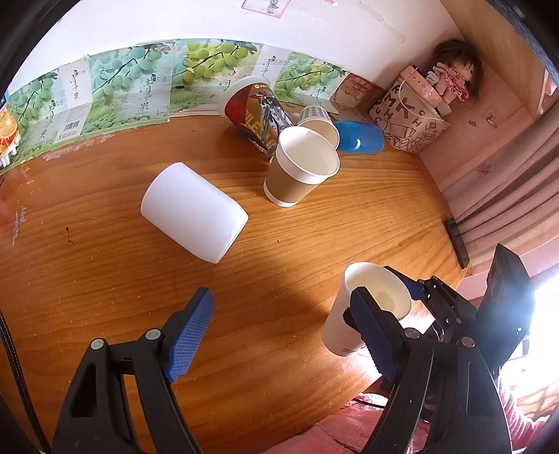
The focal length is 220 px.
The camera's distance to the spot at pixel 174,335 comes out to seven centimetres.
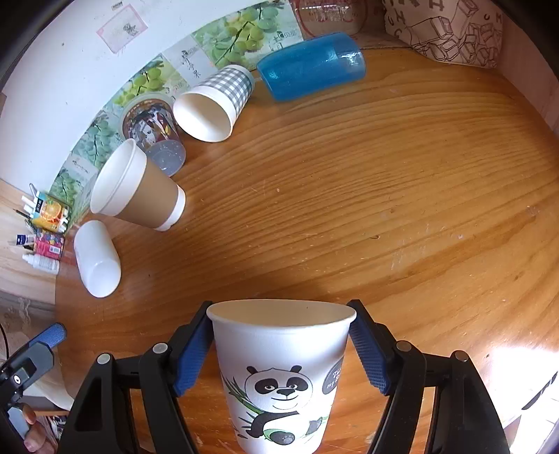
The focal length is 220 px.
The camera's distance to the spot at pixel 298,154 comes out to seventeen centimetres.
